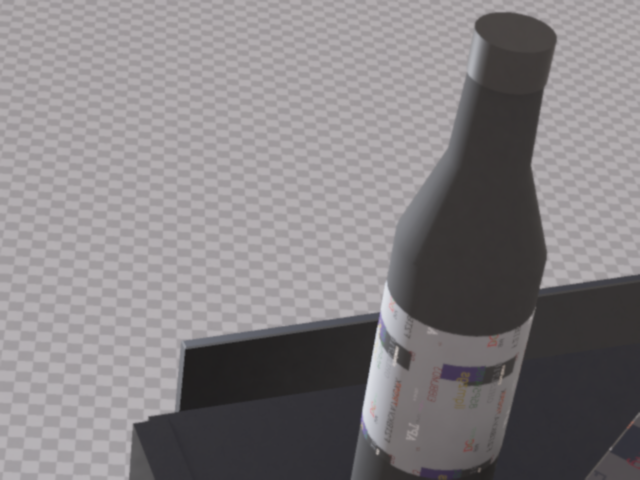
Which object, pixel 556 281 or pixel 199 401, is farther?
pixel 556 281

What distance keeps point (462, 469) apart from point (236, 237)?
2.415 metres

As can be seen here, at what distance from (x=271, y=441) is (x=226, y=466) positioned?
2.7 centimetres

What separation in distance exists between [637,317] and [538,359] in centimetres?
35.3

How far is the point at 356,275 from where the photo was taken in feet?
9.932

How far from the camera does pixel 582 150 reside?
3.485m

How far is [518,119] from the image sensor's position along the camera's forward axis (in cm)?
59.6

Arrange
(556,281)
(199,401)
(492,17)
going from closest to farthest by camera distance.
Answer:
(492,17) < (199,401) < (556,281)

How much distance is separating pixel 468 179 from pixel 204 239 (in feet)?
8.090

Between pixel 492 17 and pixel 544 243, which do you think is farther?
pixel 544 243

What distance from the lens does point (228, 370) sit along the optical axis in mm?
1035

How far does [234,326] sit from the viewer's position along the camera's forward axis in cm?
286.4

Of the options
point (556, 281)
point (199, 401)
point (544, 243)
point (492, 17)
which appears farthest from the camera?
point (556, 281)

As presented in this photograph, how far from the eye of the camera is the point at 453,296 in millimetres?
624

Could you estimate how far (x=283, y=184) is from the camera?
3.243 meters

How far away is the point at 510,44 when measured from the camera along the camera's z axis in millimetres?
583

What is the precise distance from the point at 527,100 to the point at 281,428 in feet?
0.744

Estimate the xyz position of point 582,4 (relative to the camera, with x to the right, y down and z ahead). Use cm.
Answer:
(64.3, -57.6, 404.9)

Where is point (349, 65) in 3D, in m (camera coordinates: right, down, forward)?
(0.065, -0.386, 3.662)

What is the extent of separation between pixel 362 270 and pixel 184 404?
79.17 inches

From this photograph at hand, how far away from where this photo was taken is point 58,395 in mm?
2665

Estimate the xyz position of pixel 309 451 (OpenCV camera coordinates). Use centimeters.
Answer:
(-0.5, 9.5, 74.0)
